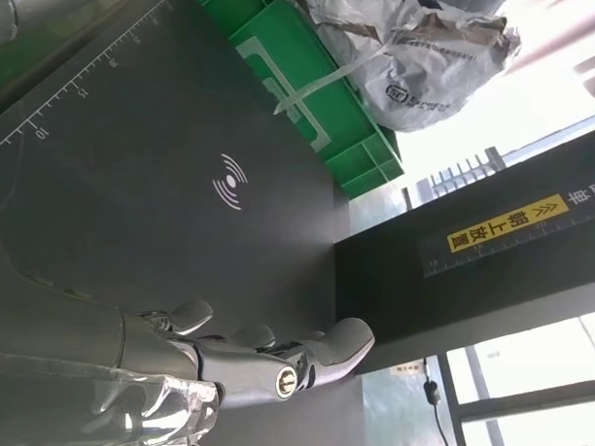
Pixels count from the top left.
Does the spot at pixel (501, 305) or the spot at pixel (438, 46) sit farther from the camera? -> The spot at pixel (438, 46)
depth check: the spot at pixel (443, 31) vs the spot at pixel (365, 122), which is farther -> The spot at pixel (365, 122)
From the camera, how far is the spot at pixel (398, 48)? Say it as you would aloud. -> Forty-five centimetres
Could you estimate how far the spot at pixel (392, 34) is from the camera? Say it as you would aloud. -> Forty-five centimetres
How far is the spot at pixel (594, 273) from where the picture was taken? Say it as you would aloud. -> Thirty centimetres
